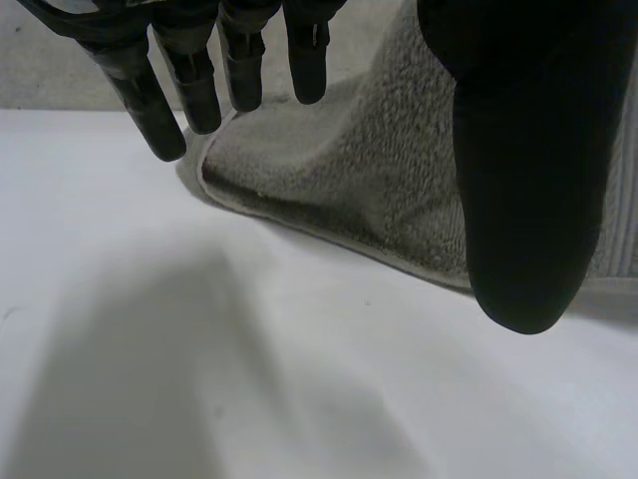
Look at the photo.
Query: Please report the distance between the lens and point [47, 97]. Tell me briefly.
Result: From where the picture was taken, point [47, 97] is about 56.1 centimetres away.
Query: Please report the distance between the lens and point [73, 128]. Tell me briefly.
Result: From where the picture was taken, point [73, 128] is about 52.8 centimetres away.
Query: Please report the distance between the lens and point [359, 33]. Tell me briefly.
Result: From where the picture was taken, point [359, 33] is about 71.4 centimetres away.
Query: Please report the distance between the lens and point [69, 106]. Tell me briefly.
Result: From where the picture was taken, point [69, 106] is about 57.7 centimetres away.
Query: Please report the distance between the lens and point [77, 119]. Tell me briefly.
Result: From where the picture was taken, point [77, 119] is about 55.5 centimetres away.
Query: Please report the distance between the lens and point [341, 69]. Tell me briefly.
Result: From where the picture was taken, point [341, 69] is about 73.0 centimetres away.
